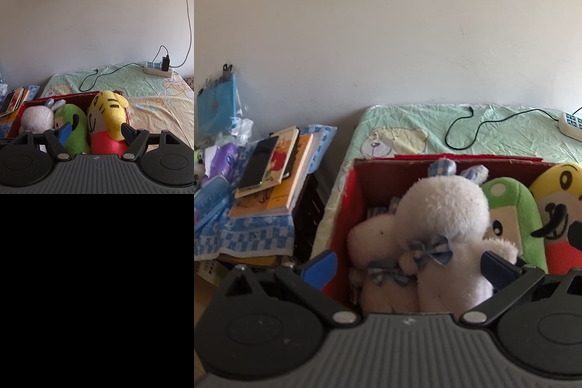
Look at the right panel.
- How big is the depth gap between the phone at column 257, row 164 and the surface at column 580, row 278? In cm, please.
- Roughly 41.9 centimeters.
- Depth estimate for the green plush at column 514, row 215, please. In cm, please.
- Roughly 17.6 centimeters.
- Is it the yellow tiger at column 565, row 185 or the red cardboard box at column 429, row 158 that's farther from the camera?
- The red cardboard box.
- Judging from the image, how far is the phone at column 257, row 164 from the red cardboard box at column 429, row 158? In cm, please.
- Roughly 43.3 centimeters.
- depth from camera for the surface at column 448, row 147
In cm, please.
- Roughly 47.3 centimeters.
